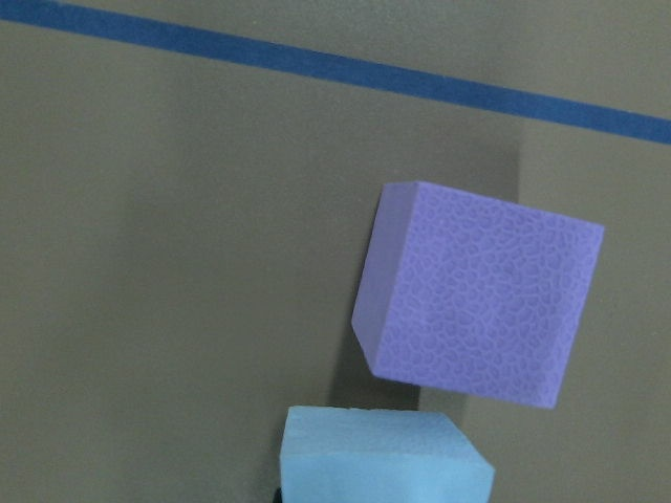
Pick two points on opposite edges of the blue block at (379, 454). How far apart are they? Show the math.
Real size ≈ 5.9 cm
Edges: (281, 454), (480, 454)
Apparent size = 480 − 281 = 199 px
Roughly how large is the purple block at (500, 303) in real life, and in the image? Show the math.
Real size ≈ 7.7 cm
Edges: (364, 270), (578, 322)
Apparent size = √((578 − 364)² + (322 − 270)²) = 220 px
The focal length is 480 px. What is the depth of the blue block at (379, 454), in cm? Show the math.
Depth = focal length × real size / apparent size = 480 × 5.9 / 199 = 14.2 cm
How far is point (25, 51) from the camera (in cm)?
18.1
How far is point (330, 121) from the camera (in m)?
0.194
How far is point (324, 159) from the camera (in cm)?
19.6
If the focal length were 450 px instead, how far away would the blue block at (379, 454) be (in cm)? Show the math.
Depth = focal length × real size / apparent size = 450 × 5.9 / 199 = 13.3 cm
